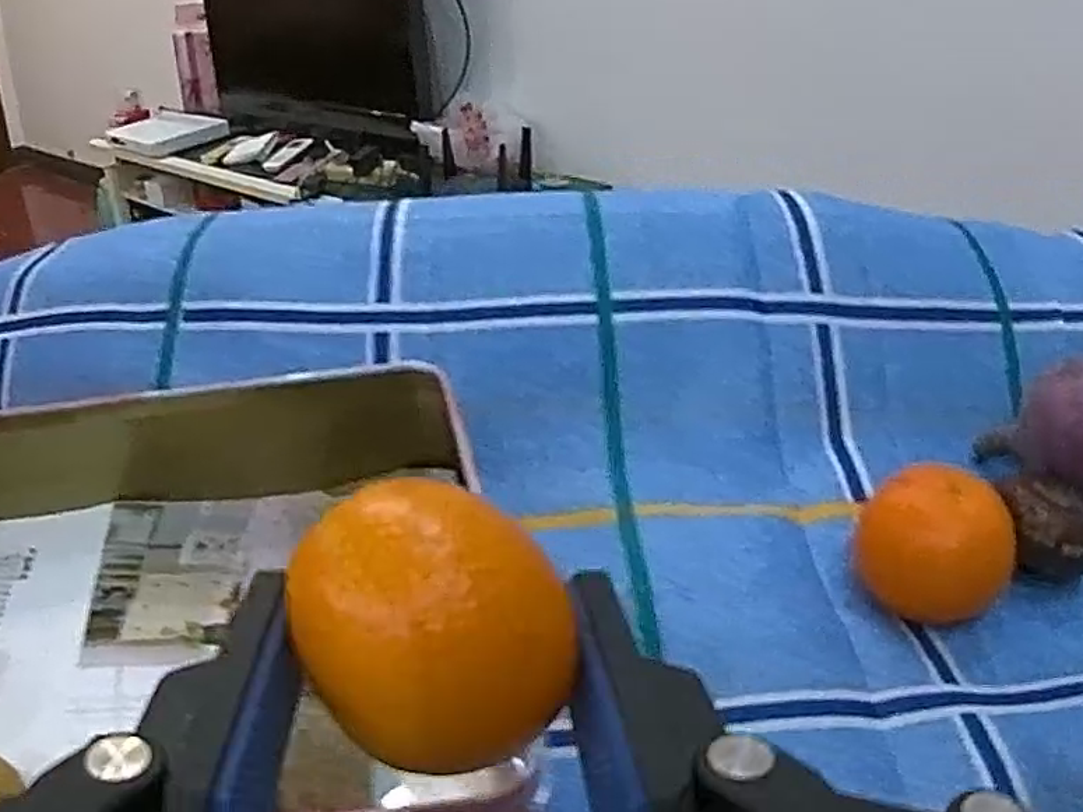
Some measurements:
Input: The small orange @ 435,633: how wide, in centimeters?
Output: Roughly 3.8 centimetres.
